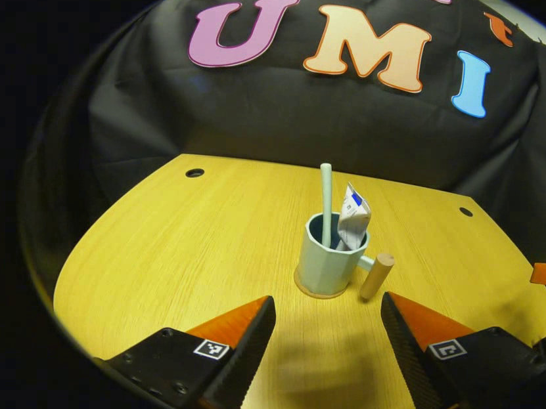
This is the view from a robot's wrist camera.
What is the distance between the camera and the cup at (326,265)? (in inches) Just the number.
8.5

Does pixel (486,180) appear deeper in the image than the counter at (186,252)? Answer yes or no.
yes

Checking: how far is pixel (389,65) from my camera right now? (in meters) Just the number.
0.387

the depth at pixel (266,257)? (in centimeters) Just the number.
32.0

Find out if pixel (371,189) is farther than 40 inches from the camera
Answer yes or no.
no

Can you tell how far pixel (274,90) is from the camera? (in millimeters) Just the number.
490

